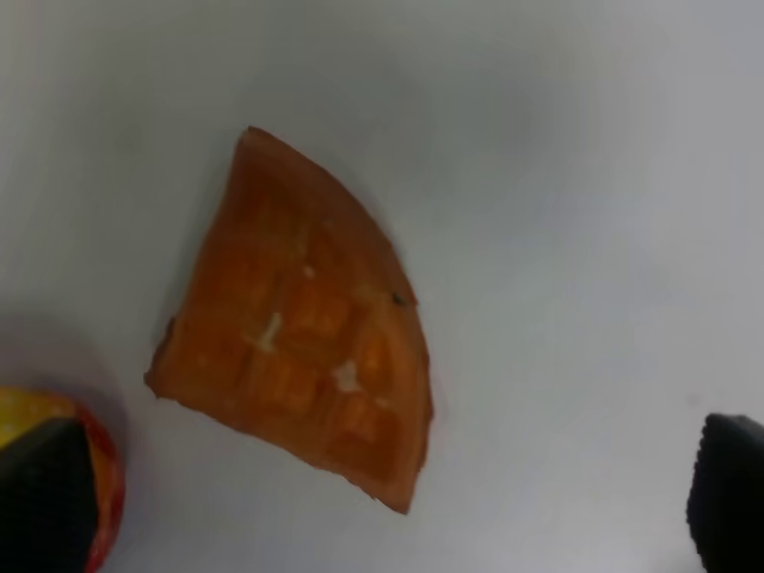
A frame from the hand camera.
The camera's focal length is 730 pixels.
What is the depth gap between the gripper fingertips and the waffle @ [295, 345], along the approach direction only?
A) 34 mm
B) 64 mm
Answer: B) 64 mm
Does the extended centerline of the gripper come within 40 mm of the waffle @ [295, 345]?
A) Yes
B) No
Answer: A) Yes
